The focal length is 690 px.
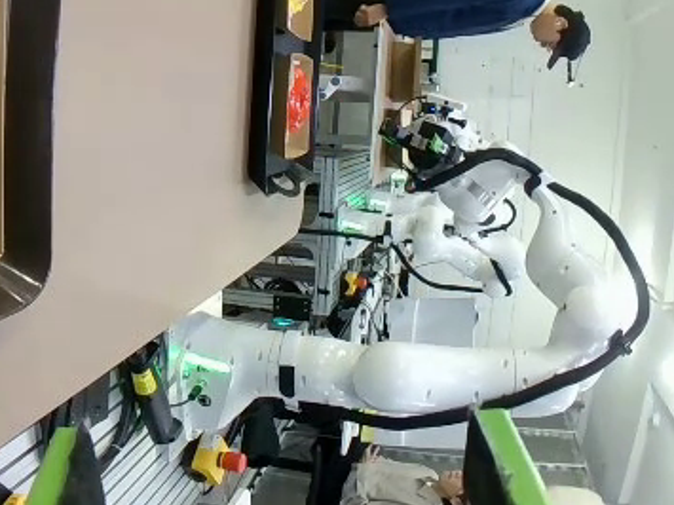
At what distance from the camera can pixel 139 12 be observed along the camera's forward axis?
55.1 centimetres

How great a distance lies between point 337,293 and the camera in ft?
9.357

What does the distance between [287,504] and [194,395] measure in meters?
3.246

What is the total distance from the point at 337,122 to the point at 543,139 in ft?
7.016

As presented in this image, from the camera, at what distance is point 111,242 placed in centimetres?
55.1

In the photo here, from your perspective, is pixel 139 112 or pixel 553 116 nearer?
pixel 139 112

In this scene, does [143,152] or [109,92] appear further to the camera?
[143,152]

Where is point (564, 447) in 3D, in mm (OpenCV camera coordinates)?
(1789, 1536, 5073)

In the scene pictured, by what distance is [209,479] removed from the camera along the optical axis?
120.0cm

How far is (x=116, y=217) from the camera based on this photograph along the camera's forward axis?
556 millimetres

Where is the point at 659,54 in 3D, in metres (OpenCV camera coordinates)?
(2.146, -1.272, 4.076)

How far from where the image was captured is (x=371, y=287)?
125.90 inches

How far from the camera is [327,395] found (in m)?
1.106

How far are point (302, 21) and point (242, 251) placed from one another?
0.339m

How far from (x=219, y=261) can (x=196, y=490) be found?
24.42 inches

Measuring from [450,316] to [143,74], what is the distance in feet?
7.794

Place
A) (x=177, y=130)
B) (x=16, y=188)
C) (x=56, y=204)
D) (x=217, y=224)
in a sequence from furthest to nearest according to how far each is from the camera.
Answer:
(x=217, y=224), (x=177, y=130), (x=56, y=204), (x=16, y=188)

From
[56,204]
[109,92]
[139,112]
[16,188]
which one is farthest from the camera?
[139,112]

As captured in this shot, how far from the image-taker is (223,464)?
1.199 metres

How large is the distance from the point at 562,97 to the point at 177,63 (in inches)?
172.46

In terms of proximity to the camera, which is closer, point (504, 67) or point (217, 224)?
point (217, 224)

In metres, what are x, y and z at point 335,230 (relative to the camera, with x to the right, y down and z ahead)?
(-0.007, -0.090, 2.857)

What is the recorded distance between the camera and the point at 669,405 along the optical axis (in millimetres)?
3643
